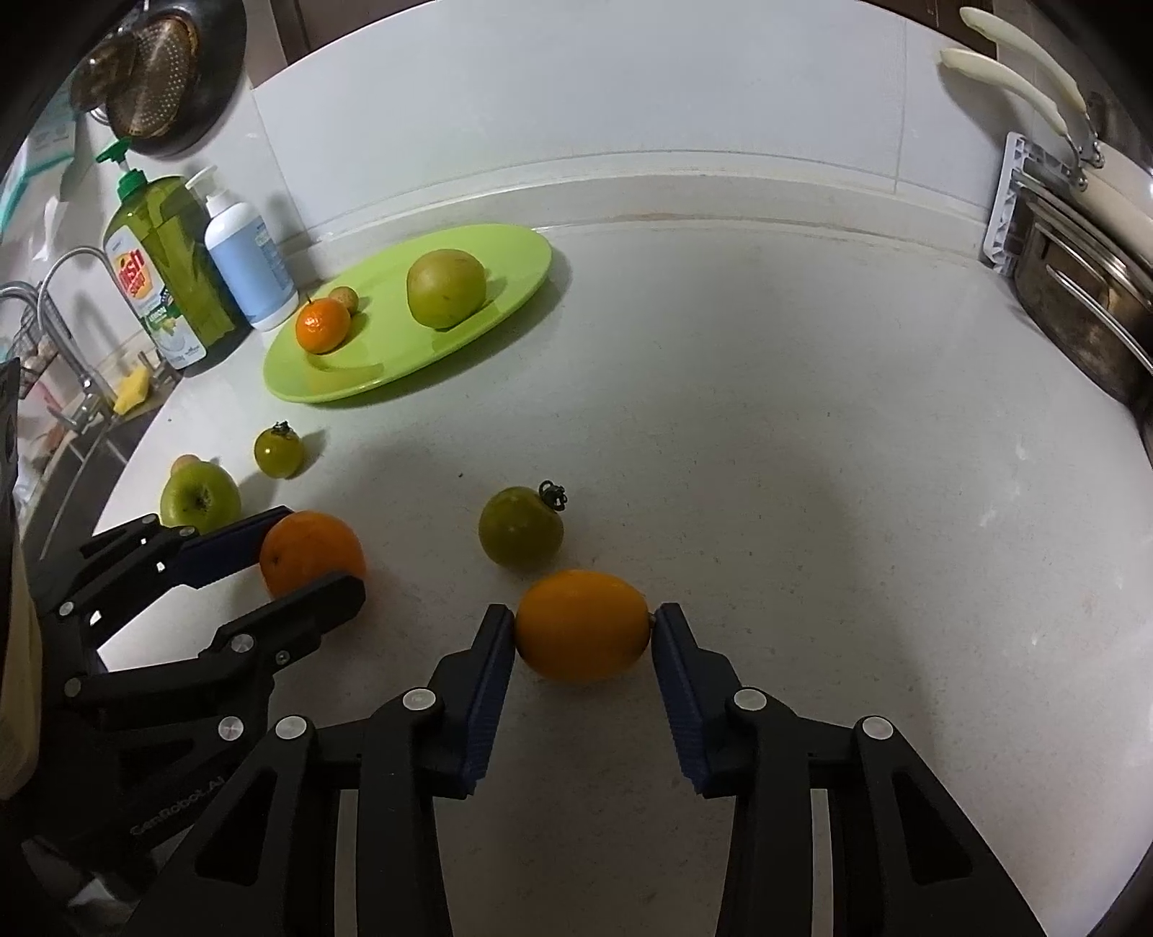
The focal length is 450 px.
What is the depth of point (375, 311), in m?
0.288
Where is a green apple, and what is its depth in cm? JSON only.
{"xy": [202, 496], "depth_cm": 15.9}
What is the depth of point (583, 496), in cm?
17.3
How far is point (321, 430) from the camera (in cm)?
22.3
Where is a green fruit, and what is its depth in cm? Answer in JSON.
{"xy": [446, 281], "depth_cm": 21.8}
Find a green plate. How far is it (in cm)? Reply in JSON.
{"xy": [386, 346], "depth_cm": 25.5}
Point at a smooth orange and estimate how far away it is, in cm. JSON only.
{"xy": [582, 623], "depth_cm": 10.9}
